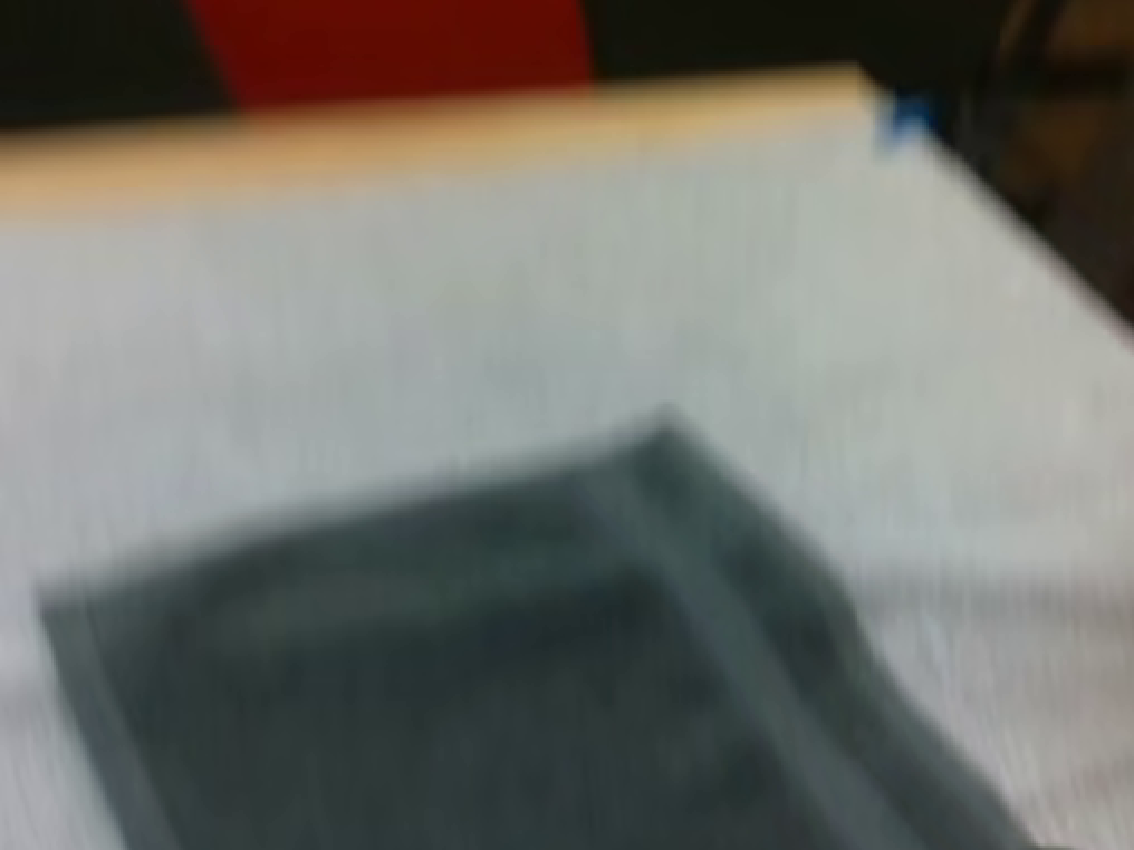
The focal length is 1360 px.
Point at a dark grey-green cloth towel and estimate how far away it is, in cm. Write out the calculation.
Location: (373, 728)
Edge pixels: (72, 701), (900, 701)
Size in the image = 900 - 72 = 828 px
True size: about 27.5 cm
Distance = focal length * true size / size in the image = 1360 * 27.5 / 828 = 45.2 cm
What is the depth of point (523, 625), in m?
0.476
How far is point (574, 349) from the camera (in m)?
0.564
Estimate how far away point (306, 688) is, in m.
0.442
